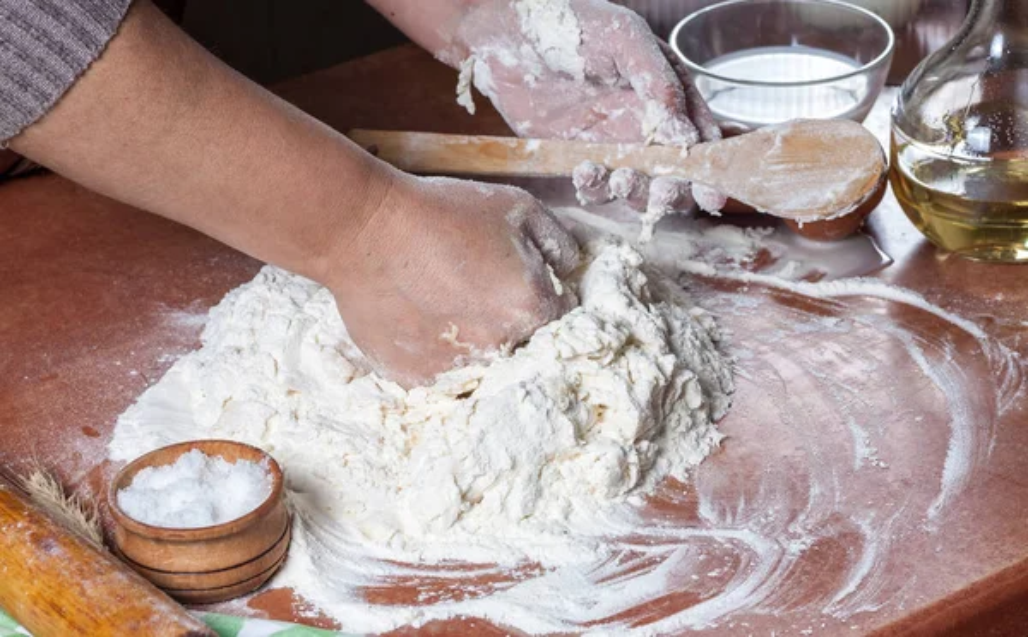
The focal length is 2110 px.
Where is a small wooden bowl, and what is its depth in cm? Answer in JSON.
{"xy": [208, 545], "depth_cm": 84.8}
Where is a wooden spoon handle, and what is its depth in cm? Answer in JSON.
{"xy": [511, 153], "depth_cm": 107.0}
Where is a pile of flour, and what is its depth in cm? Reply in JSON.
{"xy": [454, 430], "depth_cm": 90.8}
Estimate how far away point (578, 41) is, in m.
1.07
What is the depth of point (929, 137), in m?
1.04
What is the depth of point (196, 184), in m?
0.89
